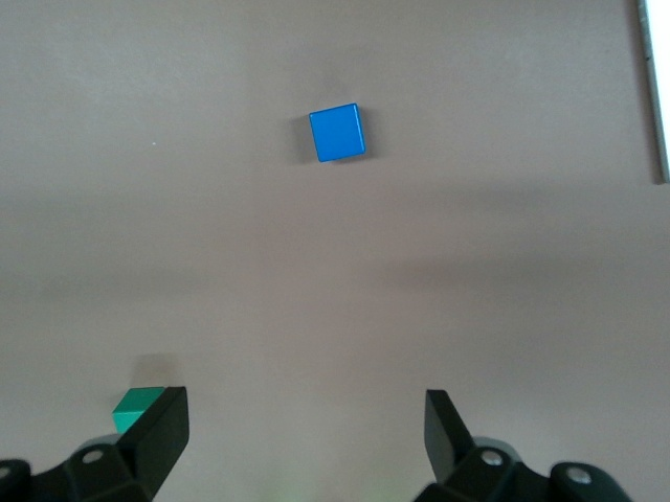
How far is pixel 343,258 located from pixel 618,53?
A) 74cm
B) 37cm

B

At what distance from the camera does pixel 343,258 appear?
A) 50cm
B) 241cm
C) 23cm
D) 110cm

A

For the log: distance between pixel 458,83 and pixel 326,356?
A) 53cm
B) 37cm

B

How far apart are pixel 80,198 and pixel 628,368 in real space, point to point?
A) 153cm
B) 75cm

B

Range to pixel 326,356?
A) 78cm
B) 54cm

B

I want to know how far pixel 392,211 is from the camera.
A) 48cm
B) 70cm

A

